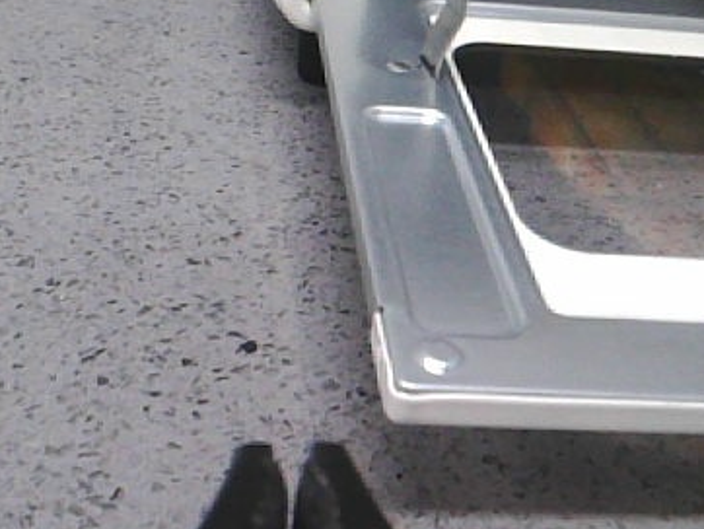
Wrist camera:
Query: Of the two, the point at x=563, y=343 and the point at x=292, y=263, which one is farther back? Answer in JSON.
Result: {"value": "point at x=292, y=263"}
Query: Need to know the nearer one: the point at x=80, y=504 or the point at x=72, y=310. Answer in JSON.
Result: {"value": "point at x=80, y=504"}
Query: Depth order question: does the point at x=51, y=520 come after the point at x=162, y=189 going away from the camera? Answer in JSON.
Result: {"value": false}
Query: From the camera, how far is the point at x=207, y=162 in cm? Answer in JSON.
Result: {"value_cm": 25.9}
Query: What's the length of the vector from the point at x=563, y=343 to the point at x=162, y=189 in cm? Answer in JSON.
Result: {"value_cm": 12.3}
